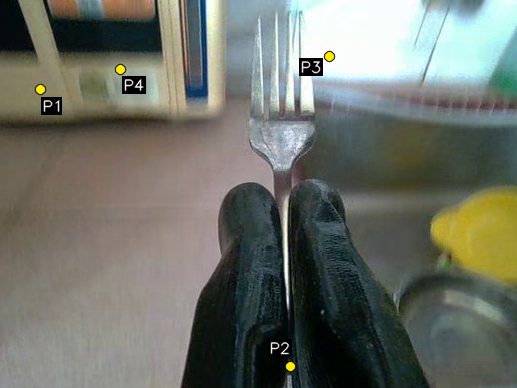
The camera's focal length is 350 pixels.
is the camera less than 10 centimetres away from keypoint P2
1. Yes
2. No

1

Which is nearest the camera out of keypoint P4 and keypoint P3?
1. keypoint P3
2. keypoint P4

2

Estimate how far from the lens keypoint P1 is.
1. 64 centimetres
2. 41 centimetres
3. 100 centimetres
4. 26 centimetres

4

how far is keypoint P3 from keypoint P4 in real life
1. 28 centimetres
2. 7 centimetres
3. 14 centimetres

1

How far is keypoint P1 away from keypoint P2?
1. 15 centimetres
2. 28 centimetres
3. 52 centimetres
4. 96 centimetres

2

